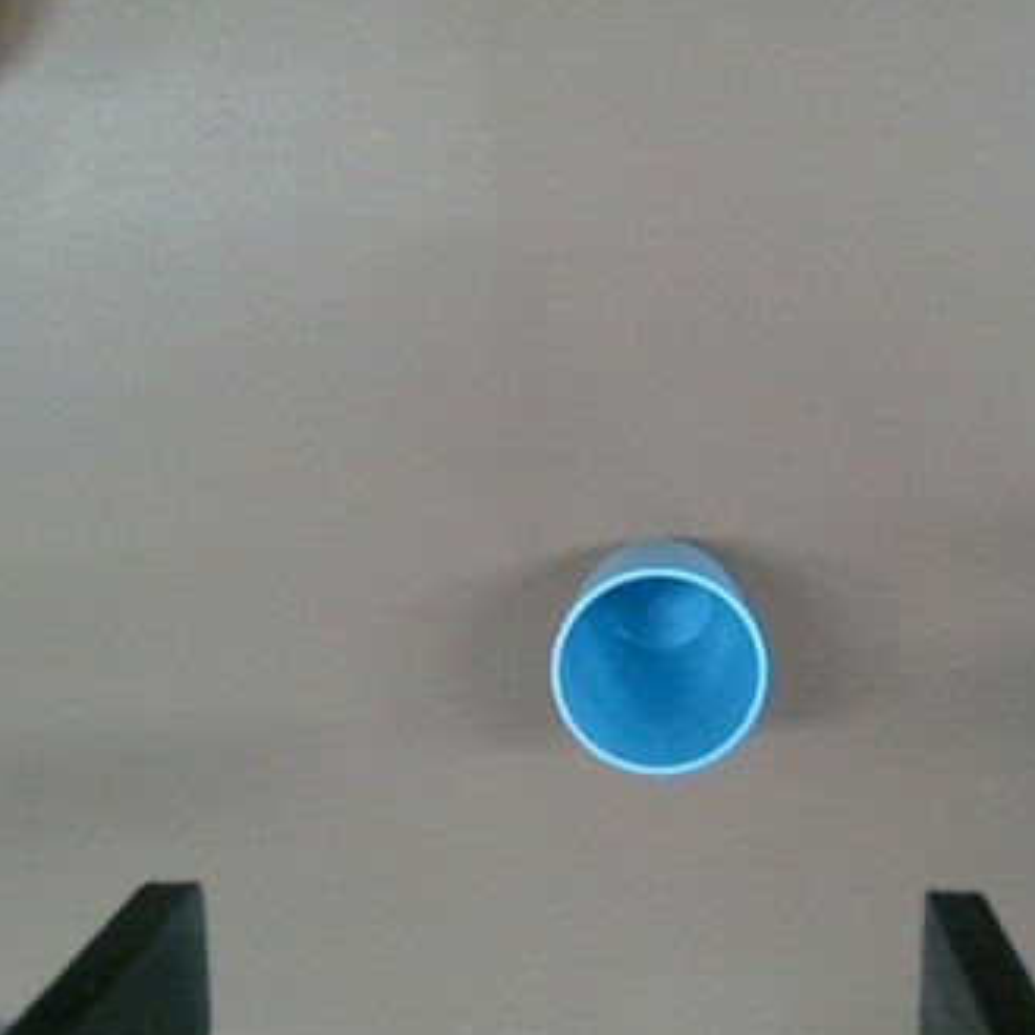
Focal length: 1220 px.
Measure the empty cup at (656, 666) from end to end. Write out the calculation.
True size ≈ 8.2 cm
Edge pixels: (594, 572), (718, 758)
Apparent size = √((718 − 594)² + (758 − 572)²) = 224 px
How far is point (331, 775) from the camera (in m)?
0.559
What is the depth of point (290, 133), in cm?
51.0
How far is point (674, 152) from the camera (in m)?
0.511
